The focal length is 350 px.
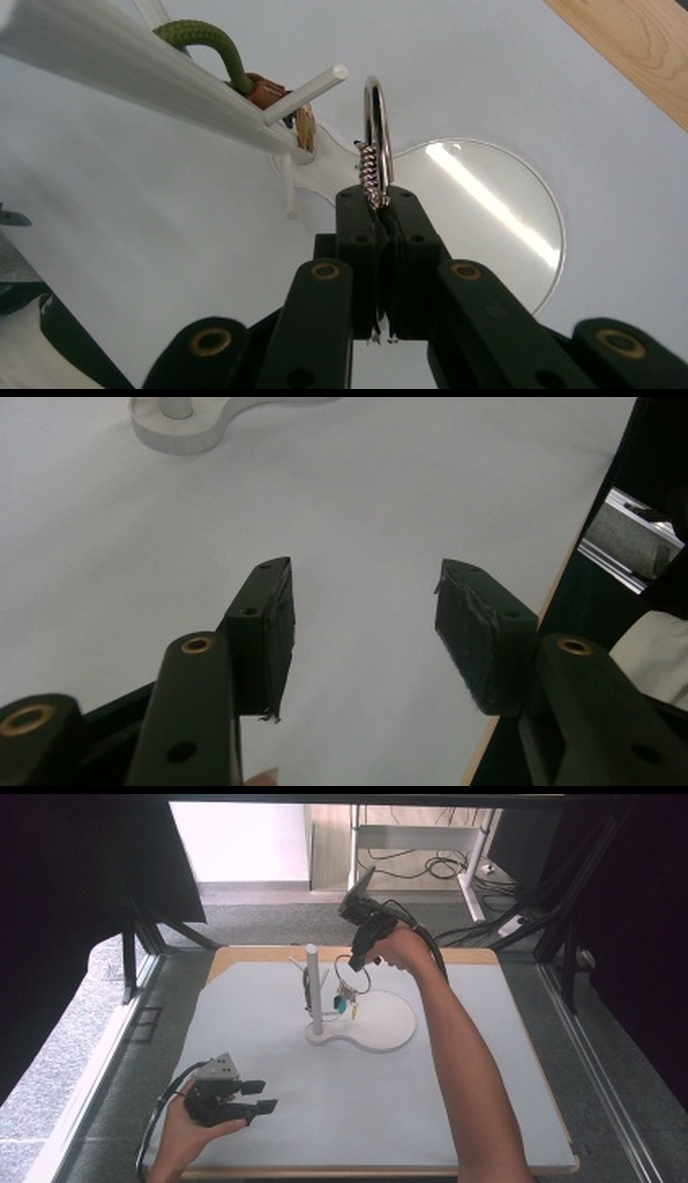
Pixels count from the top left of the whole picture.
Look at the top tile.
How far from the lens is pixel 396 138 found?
0.30 meters

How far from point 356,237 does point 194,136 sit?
285 millimetres

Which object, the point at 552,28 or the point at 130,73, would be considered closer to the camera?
the point at 130,73

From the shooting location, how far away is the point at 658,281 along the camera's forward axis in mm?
275

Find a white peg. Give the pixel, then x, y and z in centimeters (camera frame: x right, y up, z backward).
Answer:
[303, 91], at (-1.7, 4.4, -15.2)

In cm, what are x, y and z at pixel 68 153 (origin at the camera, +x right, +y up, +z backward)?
(-26.6, 4.0, -34.0)

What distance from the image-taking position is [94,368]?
41.0 cm

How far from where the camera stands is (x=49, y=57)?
0.07 meters

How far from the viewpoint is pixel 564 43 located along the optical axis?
0.28m

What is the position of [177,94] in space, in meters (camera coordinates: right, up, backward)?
(-0.048, 0.029, -0.103)

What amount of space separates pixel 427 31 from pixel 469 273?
274mm

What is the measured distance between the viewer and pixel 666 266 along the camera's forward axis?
274 millimetres

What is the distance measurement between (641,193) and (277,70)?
315mm

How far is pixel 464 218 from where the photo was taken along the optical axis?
0.28 metres

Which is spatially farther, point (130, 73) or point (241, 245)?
point (241, 245)

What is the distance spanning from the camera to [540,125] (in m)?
0.28

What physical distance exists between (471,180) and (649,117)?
146mm

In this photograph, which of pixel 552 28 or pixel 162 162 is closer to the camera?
pixel 552 28

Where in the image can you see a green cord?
[205,39]

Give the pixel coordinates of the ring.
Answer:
(374, 122)
